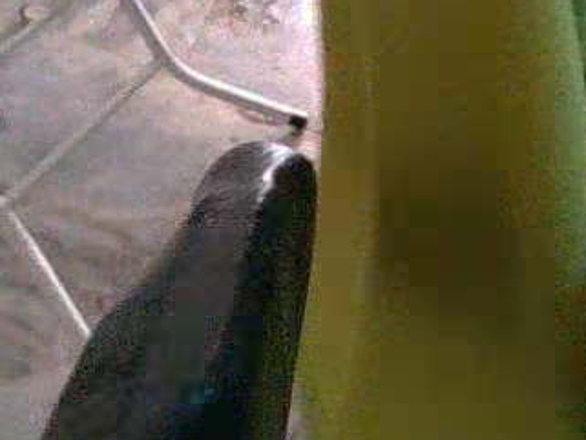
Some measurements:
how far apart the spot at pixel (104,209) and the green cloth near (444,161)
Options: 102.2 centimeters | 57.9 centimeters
102.2 centimeters
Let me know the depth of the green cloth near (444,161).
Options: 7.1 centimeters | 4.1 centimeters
7.1 centimeters
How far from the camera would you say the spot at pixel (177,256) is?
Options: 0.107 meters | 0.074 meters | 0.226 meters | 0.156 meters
0.074 meters
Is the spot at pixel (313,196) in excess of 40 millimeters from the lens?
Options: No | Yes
Yes
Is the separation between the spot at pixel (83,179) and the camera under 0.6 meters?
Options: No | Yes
No
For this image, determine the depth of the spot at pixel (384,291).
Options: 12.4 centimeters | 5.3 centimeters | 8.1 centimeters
8.1 centimeters
